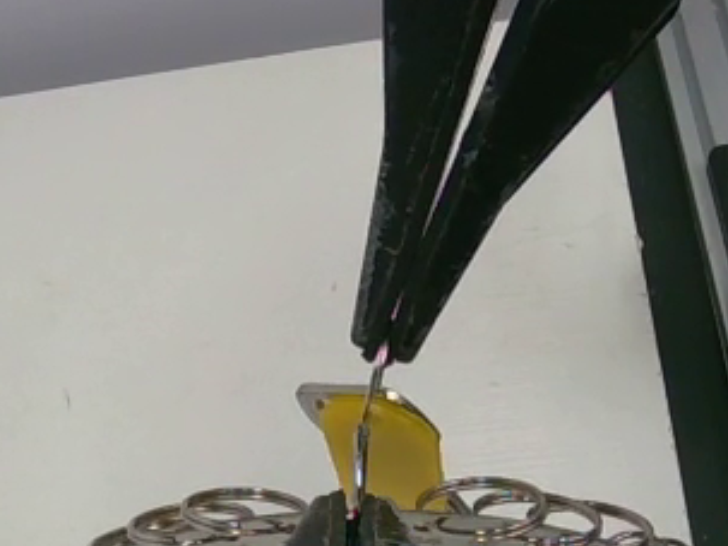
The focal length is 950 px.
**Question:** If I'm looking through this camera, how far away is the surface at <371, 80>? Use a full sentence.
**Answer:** Looking through the camera, the surface at <371, 80> is about 69.0 centimetres away.

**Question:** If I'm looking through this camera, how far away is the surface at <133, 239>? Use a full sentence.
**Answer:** Looking through the camera, the surface at <133, 239> is about 63.9 centimetres away.

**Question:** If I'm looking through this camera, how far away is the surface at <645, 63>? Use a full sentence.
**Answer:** Looking through the camera, the surface at <645, 63> is about 66.1 centimetres away.

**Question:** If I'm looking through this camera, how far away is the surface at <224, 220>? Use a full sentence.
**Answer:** Looking through the camera, the surface at <224, 220> is about 63.4 centimetres away.

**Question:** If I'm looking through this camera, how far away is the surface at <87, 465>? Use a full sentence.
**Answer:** Looking through the camera, the surface at <87, 465> is about 53.7 centimetres away.

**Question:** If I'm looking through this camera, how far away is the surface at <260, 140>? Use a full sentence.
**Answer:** Looking through the camera, the surface at <260, 140> is about 67.4 centimetres away.

